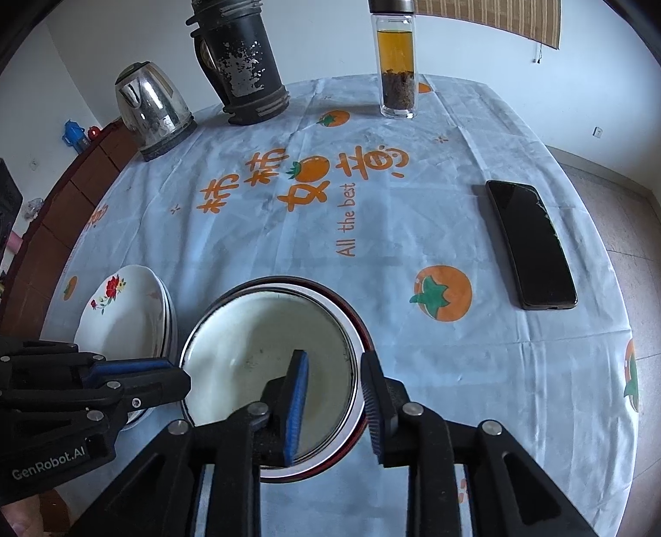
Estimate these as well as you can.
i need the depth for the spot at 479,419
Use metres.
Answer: About 0.154m.
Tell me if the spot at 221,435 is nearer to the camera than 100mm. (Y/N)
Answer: Y
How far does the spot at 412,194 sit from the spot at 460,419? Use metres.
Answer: They're about 0.231m apart.
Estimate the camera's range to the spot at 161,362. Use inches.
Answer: I'd say 4.9in.
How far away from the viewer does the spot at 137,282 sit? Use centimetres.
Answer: It's 23.5cm away.
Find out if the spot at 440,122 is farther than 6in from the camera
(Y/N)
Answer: Y
